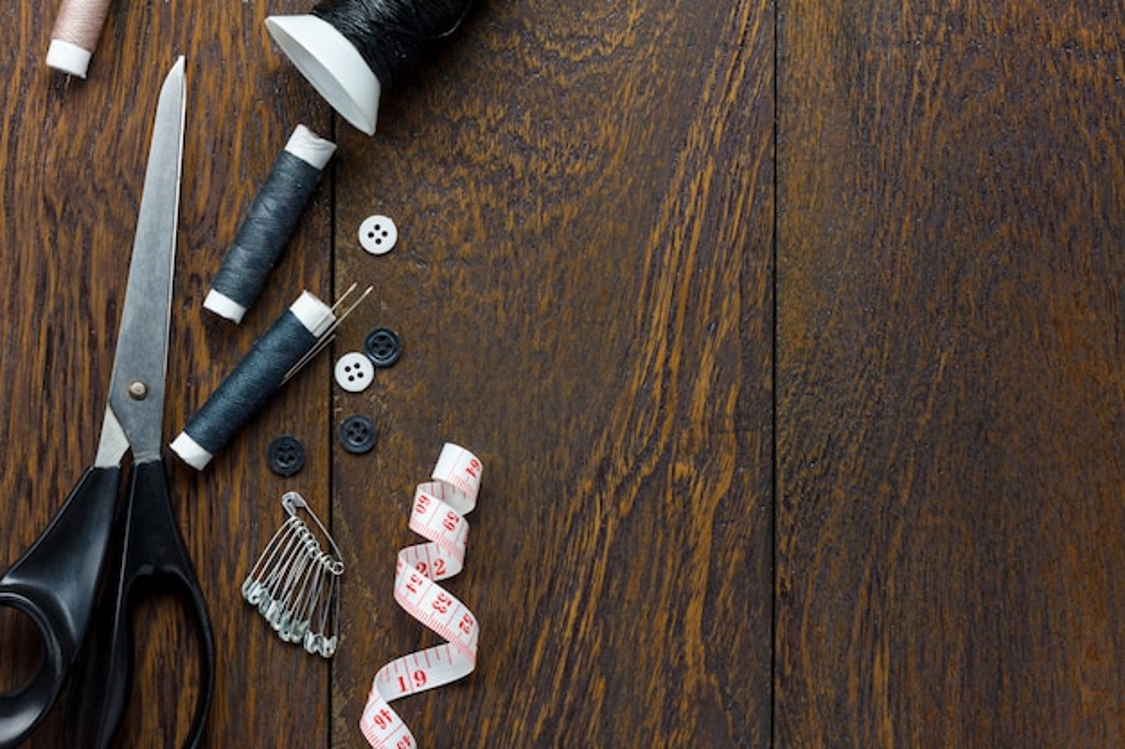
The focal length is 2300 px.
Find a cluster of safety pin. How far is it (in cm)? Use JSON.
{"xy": [299, 582], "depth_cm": 69.3}
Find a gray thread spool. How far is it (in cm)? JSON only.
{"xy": [268, 223], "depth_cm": 68.2}
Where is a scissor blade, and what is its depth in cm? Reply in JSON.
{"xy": [150, 281], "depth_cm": 68.0}
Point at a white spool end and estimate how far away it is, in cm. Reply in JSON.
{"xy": [329, 67], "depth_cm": 66.1}
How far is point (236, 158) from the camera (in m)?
0.695
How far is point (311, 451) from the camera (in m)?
0.695
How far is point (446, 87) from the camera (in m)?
0.699
